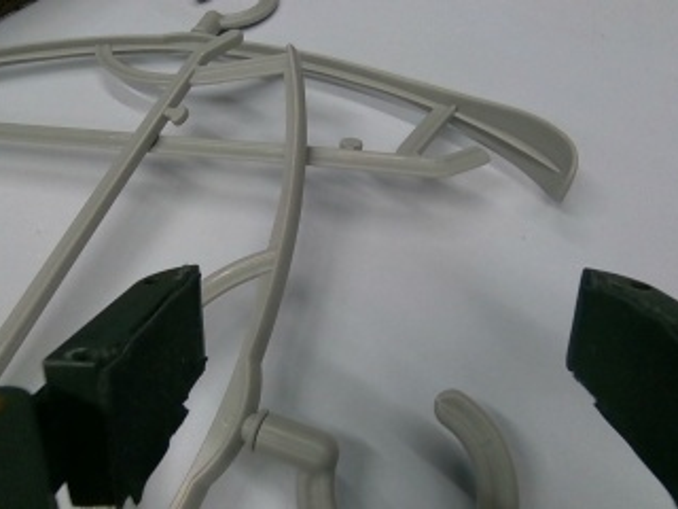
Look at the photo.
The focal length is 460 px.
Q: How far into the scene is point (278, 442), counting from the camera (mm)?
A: 145mm
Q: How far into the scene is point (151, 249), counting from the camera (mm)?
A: 211mm
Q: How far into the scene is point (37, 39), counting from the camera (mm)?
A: 315mm
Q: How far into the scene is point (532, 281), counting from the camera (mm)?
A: 185mm
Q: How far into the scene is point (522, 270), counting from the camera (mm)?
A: 188mm
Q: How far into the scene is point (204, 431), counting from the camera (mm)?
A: 164mm
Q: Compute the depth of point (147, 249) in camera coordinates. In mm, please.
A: 211mm
